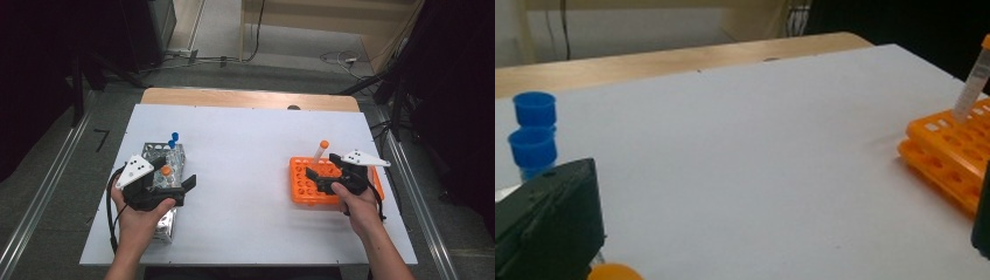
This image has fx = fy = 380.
| Euclidean the blue-capped tubes seen at <534, 132>–the spot at <872, 180> | 30.0 cm. |
| the blue-capped tubes seen at <534, 132> distance to camera | 15.2 cm. |
| the spot at <964, 50> / the spot at <828, 132> distance | 99.1 cm. |
| the spot at <721, 265> distance from viewpoint | 25.9 cm. |
